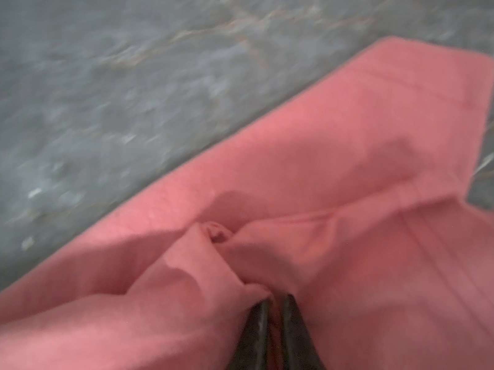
How much should the hand move up or down, in its own frame, to line up with the coral-red cloth at x=345, y=161 in mm? Return JSON. Count up as positive.
Answer: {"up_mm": 52}
Does reaching the coral-red cloth at x=345, y=161 mean moving the hand left or right? Return JSON.
Answer: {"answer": "right"}
how far do the fingers have to go forward to get to the coral-red cloth at x=345, y=161
Give it in mm. Return JSON.
Answer: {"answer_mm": 32}
